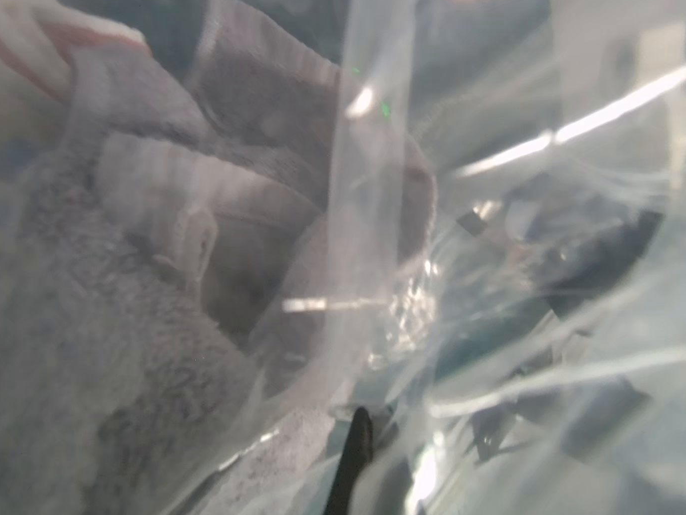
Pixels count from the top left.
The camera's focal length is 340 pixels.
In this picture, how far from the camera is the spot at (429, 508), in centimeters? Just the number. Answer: 24.8
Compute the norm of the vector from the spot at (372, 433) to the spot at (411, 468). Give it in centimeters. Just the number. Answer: 1.1
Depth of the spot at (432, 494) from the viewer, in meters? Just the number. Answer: 0.245
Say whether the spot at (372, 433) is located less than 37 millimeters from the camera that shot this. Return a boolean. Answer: False
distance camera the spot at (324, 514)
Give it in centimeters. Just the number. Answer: 6.5
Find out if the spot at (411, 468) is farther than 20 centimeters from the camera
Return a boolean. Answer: False
